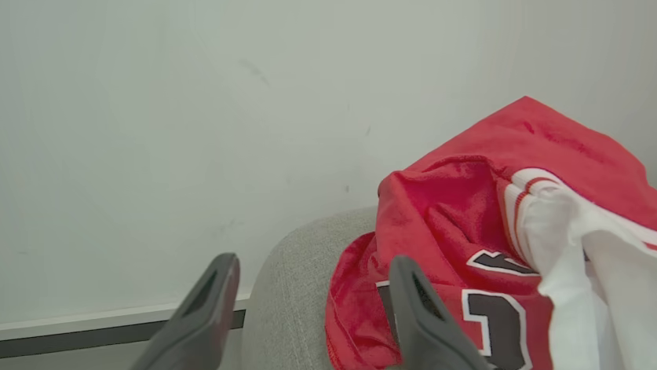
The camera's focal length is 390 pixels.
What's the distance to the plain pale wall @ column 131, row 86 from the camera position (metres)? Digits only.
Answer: 0.478
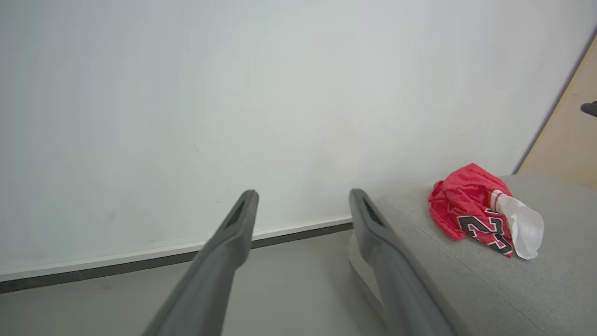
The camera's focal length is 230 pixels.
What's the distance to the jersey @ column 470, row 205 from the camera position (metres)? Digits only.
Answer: 0.440
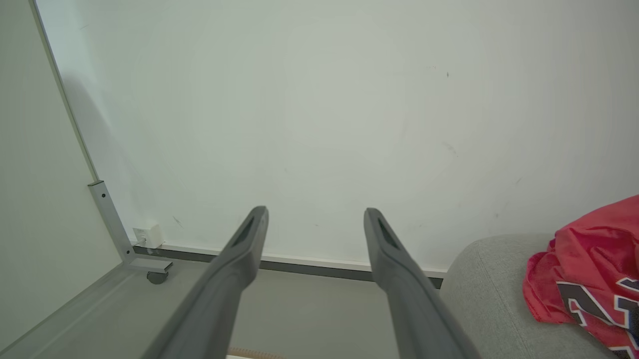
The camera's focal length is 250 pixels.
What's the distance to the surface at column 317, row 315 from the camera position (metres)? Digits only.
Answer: 0.694
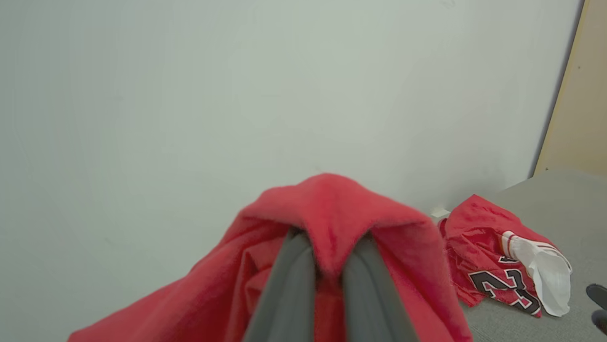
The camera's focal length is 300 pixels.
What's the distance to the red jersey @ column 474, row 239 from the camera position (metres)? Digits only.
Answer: 0.479
